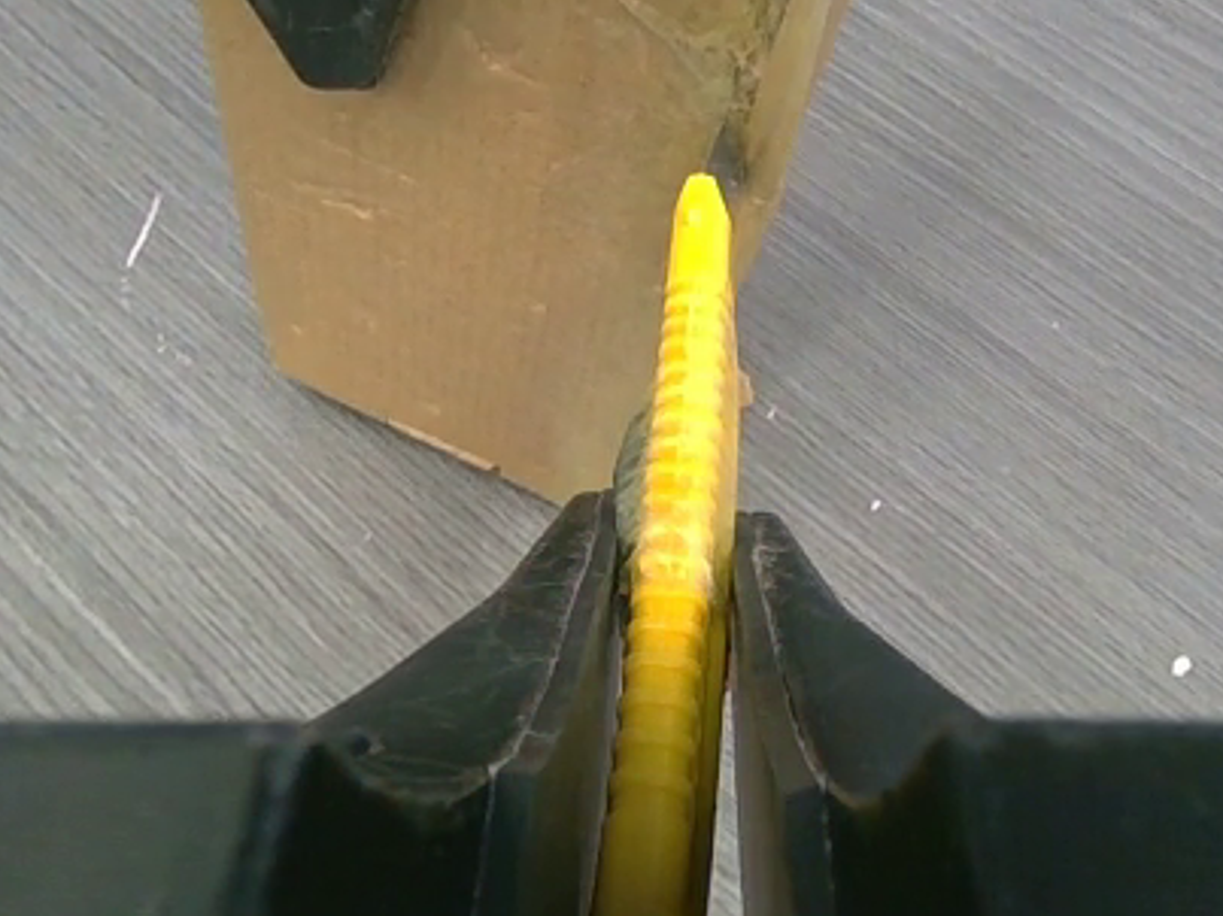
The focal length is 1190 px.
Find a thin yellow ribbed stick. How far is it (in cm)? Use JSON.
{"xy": [660, 829], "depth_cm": 9.9}
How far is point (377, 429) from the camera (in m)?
0.29
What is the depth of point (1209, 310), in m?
0.33
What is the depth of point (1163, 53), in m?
0.38
